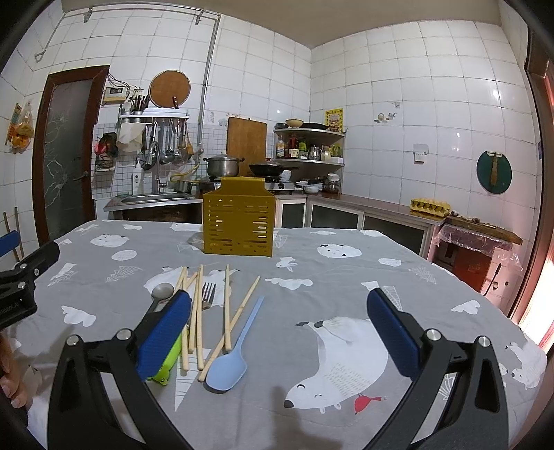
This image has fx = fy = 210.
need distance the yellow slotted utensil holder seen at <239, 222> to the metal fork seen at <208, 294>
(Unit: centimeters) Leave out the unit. 18.8
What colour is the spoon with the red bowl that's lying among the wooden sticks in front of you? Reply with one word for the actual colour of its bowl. Blue
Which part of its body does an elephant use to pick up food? Its trunk.
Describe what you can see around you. You are over a grey surface with white fish-like patterns, where a blue spoon, wooden sticks, a fork and other utensils lie together. A yellow slotted holder stands behind them. Further back is a white-tiled kitchen with hanging utensils, pots, shelves and a long counter.
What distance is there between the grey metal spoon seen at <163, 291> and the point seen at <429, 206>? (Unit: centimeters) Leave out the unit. 162.3
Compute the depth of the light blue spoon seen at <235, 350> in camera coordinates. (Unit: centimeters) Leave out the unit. 19.6
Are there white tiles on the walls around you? Yes, white tiles.
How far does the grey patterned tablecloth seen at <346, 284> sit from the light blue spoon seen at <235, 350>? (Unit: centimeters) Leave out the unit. 22.8
